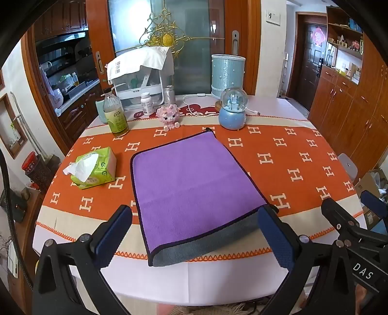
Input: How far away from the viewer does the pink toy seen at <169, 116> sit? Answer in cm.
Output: 50.6 cm
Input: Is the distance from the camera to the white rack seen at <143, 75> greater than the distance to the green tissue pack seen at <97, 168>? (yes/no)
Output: yes
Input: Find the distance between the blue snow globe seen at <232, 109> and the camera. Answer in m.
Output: 0.479 m
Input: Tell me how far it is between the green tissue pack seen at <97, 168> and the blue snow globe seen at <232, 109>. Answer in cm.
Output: 46.4 cm
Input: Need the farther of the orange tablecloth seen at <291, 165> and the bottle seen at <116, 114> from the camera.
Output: the bottle
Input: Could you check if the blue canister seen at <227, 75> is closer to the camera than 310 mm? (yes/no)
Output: no
